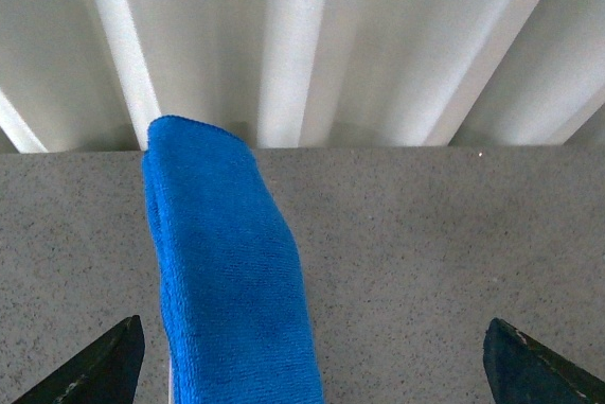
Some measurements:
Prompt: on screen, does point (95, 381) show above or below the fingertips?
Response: Below.

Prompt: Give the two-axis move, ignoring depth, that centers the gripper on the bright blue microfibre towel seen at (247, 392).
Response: 22 millimetres left, then 109 millimetres down.

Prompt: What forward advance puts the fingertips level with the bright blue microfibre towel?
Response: 77 millimetres.

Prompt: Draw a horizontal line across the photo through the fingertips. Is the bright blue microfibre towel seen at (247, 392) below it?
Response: Yes.

